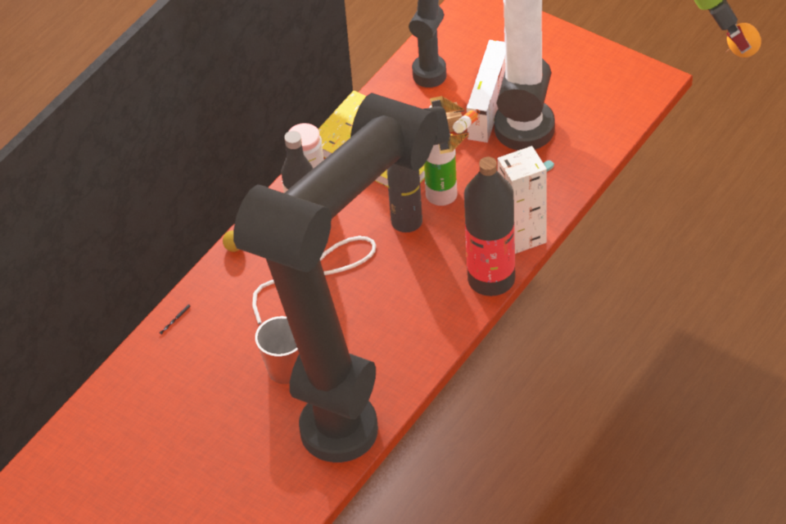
Operator: What is the depth value of point (119, 437)? Reply in plain English.
Robot: Point (119, 437) lies at roughly 397 centimetres from the camera.
Operator: I want to know how far point (394, 211) is from the camera. Reply in plain English.
Robot: The camera is separated from point (394, 211) by 421 centimetres.
Operator: depth from camera for the battery at (465, 121)
Reply in plain English.
Robot: The picture puts the battery at (465, 121) at a depth of 403 centimetres.
